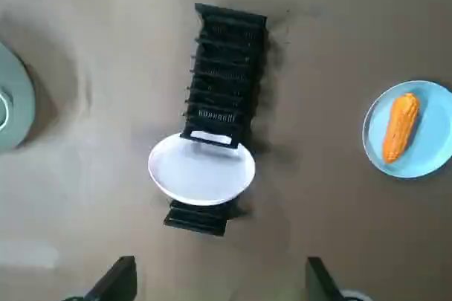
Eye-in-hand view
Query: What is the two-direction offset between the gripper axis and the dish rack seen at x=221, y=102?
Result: 2.4 cm to the left and 11.5 cm up
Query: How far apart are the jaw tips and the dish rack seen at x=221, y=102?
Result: 41.1 cm
